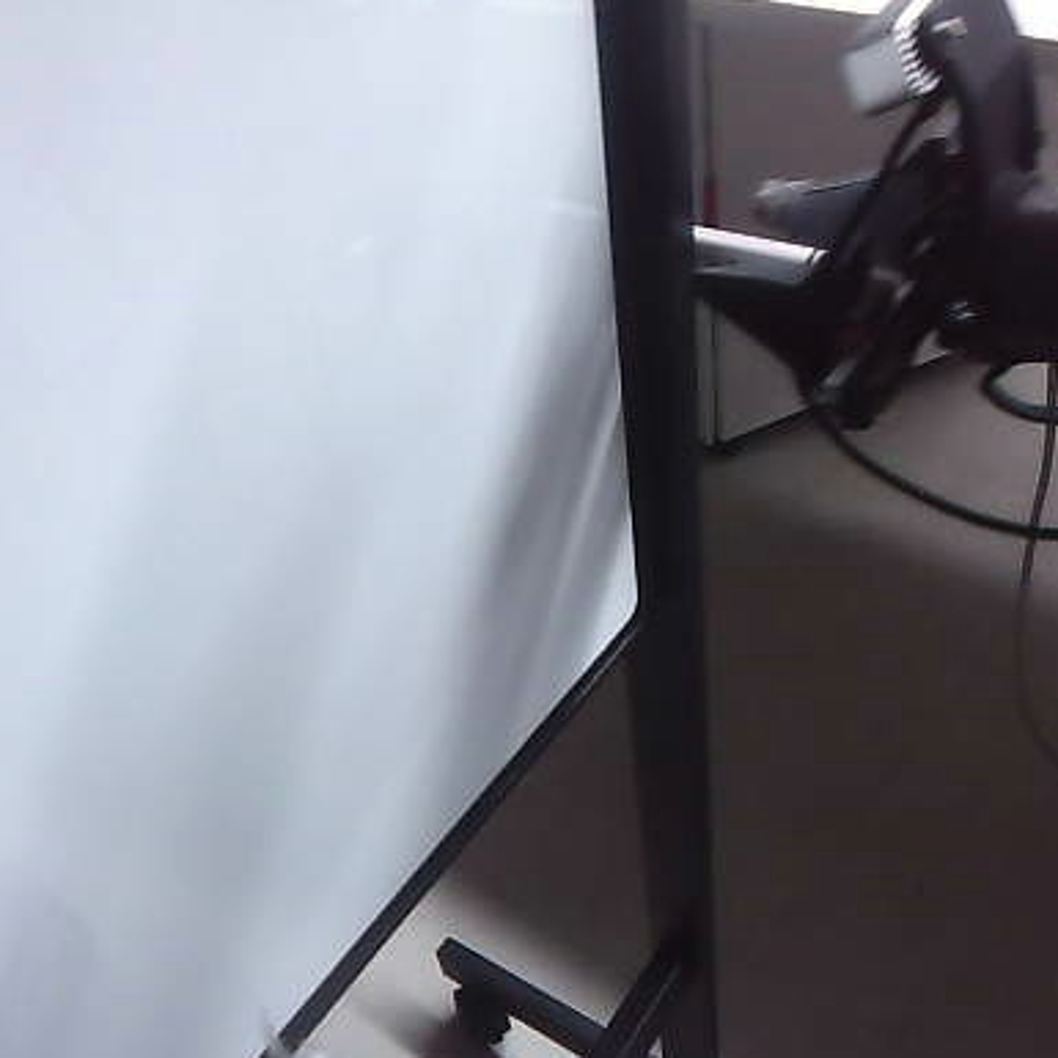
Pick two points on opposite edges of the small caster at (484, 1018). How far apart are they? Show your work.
True span ≈ 6.1 cm
Opposite edges: (455, 989), (502, 1036)
Span in pixels = √((502 − 455)² + (1036 − 989)²) = 66 px
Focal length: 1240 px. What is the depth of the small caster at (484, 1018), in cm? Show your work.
Depth = focal length × true span ÷ span in pixels = 1240 × 6.1 ÷ 66 = 114.6 cm
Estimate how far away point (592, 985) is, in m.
1.226
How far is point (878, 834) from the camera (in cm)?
130.2
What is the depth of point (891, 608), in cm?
152.8
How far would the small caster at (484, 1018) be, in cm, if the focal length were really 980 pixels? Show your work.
Depth = focal length × true span ÷ span in pixels = 980 × 6.1 ÷ 66 = 90.6 cm
